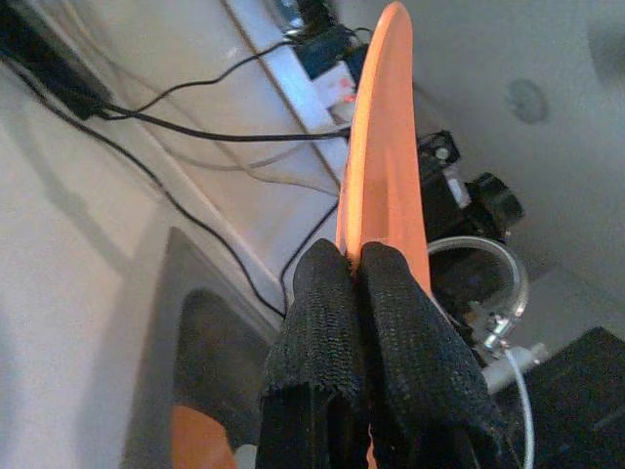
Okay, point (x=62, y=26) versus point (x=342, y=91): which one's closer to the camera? point (x=62, y=26)
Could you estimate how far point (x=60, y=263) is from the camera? 25.3 cm
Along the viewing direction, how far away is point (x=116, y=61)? 42.9 cm
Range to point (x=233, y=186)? 54.0 cm
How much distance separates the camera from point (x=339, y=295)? 7.2 cm
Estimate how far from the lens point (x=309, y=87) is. 48.7 cm
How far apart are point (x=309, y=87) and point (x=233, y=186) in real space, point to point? 16.5 cm
